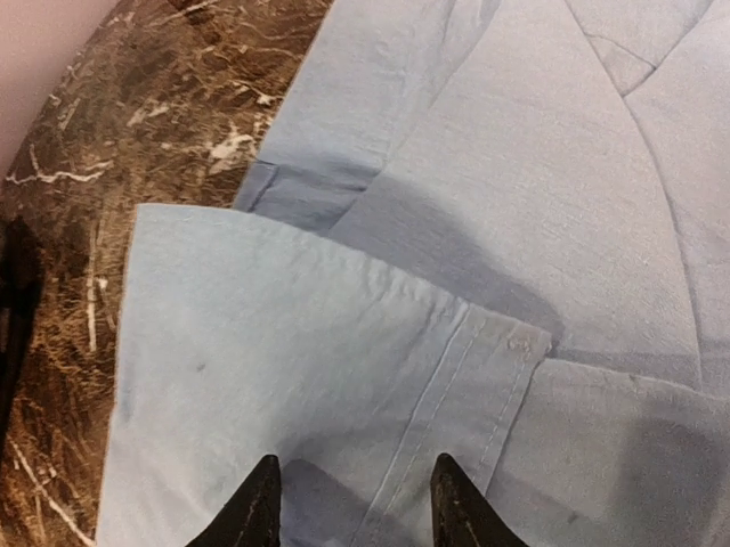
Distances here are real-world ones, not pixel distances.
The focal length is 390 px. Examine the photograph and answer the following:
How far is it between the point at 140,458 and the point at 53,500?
139 millimetres

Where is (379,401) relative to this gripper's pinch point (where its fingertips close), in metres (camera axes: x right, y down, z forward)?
(0.007, -0.013, 0.021)

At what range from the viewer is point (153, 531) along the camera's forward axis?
0.432 ft

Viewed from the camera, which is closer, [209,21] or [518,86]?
[518,86]

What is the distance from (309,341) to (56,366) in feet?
0.68

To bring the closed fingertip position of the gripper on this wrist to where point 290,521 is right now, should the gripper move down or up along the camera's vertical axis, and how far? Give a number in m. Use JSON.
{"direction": "down", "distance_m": 0.029}

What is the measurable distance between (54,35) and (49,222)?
34.0cm

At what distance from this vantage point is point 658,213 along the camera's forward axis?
0.10m

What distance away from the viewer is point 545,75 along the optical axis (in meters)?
0.13

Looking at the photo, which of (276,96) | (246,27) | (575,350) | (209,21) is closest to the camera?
(575,350)

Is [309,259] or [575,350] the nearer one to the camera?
[575,350]

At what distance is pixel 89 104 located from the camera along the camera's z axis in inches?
11.38

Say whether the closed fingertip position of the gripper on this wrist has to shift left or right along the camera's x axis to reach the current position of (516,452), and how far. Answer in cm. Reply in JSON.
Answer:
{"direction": "right", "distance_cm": 4.5}

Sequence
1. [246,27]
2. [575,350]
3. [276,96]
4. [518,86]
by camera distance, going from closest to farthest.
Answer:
[575,350] → [518,86] → [276,96] → [246,27]

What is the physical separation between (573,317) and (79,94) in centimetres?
45.9

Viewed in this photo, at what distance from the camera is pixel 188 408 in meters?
0.14

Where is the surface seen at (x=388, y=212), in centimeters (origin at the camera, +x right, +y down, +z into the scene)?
(1.2, -2.2, 13.7)

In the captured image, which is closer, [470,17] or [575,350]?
[575,350]

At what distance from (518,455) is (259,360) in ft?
0.29

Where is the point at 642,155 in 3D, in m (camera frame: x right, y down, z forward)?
(0.098, -0.040, 0.104)

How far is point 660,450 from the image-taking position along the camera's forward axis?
8.0cm

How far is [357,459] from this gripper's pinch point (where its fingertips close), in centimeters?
1.8

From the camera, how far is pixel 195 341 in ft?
0.48

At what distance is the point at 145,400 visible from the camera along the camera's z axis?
0.15 meters

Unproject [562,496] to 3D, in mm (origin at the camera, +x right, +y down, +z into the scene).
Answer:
(59, 62, 87)

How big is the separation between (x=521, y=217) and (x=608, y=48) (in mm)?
98

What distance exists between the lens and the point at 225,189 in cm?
18.6
